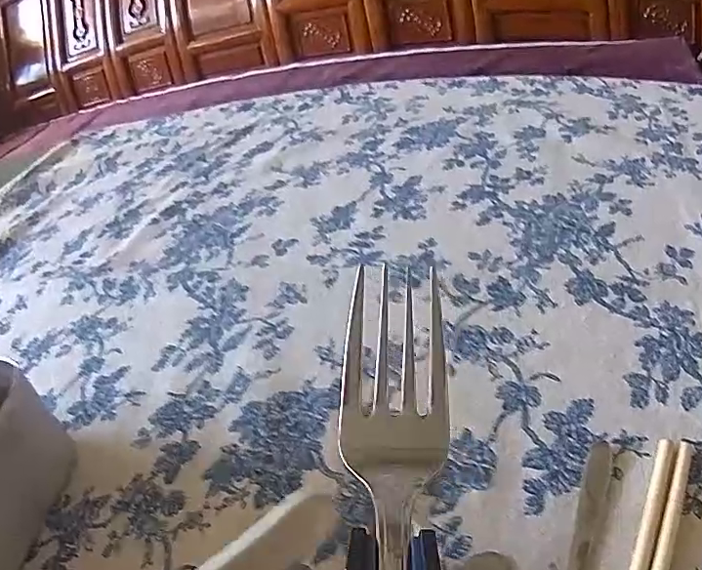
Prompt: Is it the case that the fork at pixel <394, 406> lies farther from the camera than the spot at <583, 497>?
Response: No.

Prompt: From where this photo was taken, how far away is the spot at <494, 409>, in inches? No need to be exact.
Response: About 9 inches.

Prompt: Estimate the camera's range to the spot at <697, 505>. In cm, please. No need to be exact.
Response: It's 17 centimetres away.

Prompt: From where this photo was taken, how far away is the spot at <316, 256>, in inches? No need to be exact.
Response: Its depth is about 14 inches.

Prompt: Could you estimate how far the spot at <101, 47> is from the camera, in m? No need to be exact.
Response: 1.48 metres or so.

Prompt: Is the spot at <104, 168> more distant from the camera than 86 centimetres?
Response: No.

